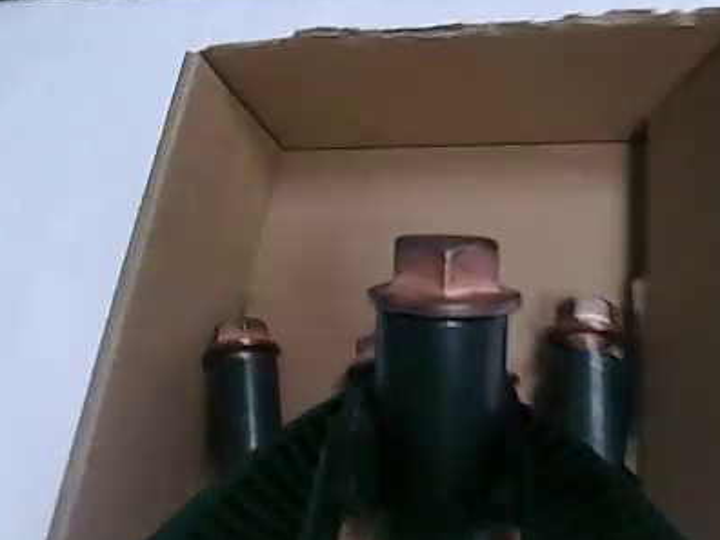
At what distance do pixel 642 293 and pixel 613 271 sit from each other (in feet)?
0.04

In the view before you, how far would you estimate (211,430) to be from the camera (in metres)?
0.23

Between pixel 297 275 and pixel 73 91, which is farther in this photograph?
pixel 73 91

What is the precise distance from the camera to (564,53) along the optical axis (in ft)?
0.70

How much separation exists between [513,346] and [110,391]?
104 mm

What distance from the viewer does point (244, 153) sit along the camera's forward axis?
264 mm

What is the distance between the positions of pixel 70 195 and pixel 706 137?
0.23 metres

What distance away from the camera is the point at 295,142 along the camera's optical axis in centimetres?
27.7

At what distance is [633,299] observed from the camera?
0.704ft

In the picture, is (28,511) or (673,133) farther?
(28,511)

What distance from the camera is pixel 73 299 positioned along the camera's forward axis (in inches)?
11.55

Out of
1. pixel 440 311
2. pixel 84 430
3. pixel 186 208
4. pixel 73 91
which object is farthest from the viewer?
pixel 73 91

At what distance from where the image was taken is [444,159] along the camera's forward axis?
10.35 inches

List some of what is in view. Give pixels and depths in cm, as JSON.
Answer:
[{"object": "box", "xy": [702, 226], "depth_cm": 18.4}]

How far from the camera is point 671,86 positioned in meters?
0.22

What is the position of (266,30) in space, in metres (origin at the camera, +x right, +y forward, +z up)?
(-0.035, 0.327, 0.092)

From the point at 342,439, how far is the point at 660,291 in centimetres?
11.2

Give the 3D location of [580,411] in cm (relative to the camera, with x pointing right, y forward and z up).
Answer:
(5.3, 19.1, -3.4)
